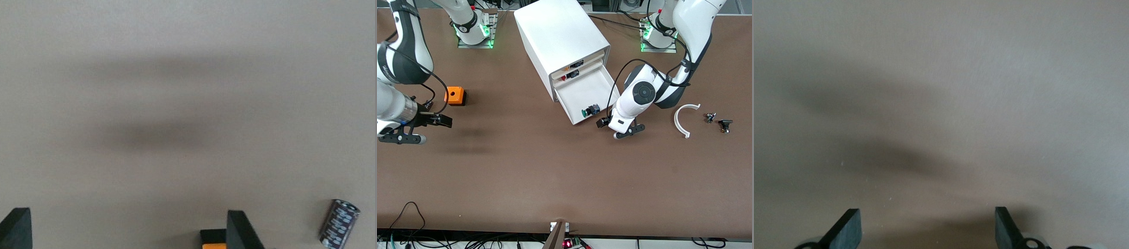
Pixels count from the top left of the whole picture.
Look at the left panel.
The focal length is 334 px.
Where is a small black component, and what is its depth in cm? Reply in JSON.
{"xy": [339, 225], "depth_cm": 42.7}
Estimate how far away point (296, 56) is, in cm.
40.4
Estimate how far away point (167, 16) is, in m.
0.397
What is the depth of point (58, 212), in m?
0.455
